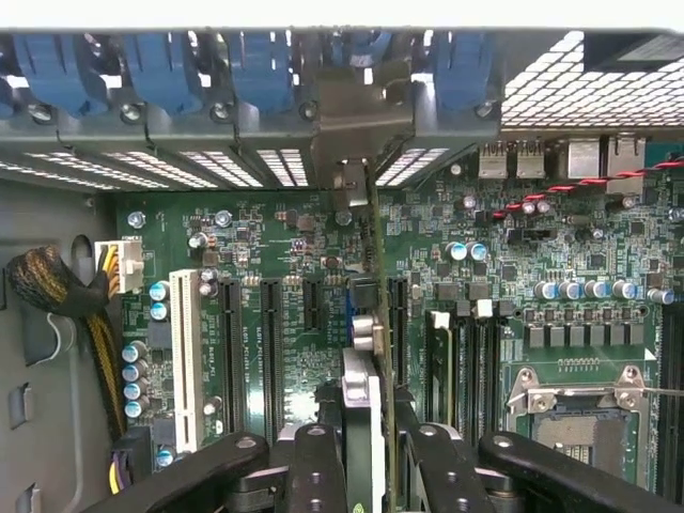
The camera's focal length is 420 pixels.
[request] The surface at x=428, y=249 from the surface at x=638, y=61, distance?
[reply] 13.6cm
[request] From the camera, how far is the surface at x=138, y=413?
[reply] It's roughly 20.1cm from the lens.
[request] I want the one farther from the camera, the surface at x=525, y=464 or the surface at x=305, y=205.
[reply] The surface at x=305, y=205, by depth.
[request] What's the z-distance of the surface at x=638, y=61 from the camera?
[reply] 7.8cm or so.
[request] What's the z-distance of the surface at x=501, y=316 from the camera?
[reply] Around 19.5cm.
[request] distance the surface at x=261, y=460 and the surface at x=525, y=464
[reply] It's about 6.2cm.
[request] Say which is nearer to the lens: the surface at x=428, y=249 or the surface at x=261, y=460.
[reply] That would be the surface at x=261, y=460.
